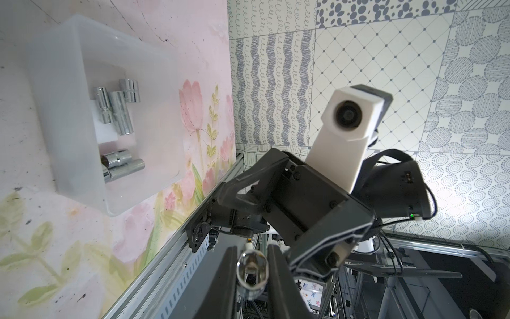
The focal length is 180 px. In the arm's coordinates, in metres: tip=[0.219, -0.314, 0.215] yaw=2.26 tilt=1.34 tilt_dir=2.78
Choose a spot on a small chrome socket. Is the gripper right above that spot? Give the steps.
Small chrome socket: pixel (251, 270)
Spot straight below the gripper: (16, 224)
Error right in the image ≈ -0.019 m, ignoring height (the point only appears right of the landing spot because of the viewpoint)
Error up in the image ≈ 0.004 m
Image right, in the arm's axes = (cos(yaw), sin(yaw)) = (cos(2.26), sin(2.26)) = (-0.636, 0.772)
Image up, in the arm's axes = (-sin(yaw), cos(yaw)) = (-0.772, -0.636)
Move = error right · image right + error up · image up = -0.019 · (-0.636, 0.772) + 0.004 · (-0.772, -0.636) = (0.009, -0.017) m
New position = tip + move = (0.219, -0.314) + (0.009, -0.017) = (0.228, -0.331) m
Length of the move = √(0.009² + (-0.017)²) = 0.019 m
Lined up (within 0.02 m)? 0.019 < 0.02, so yes
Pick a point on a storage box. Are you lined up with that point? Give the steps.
Storage box: pixel (41, 68)
Spot straight below the gripper: (16, 224)
Error right in the image ≈ 0.000 m
Error up in the image ≈ 0.119 m
Image right, in the arm's axes = (cos(yaw), sin(yaw)) = (cos(2.26), sin(2.26)) = (-0.636, 0.772)
Image up, in the arm's axes = (-sin(yaw), cos(yaw)) = (-0.772, -0.636)
Move = error right · image right + error up · image up = 0.000 · (-0.636, 0.772) + 0.119 · (-0.772, -0.636) = (-0.092, -0.076) m
New position = tip + move = (0.219, -0.314) + (-0.092, -0.076) = (0.127, -0.390) m
Length of the move = √((-0.092)² + (-0.076)²) = 0.119 m
Lined up (within 0.02 m)? 0.119 ≥ 0.02, so no
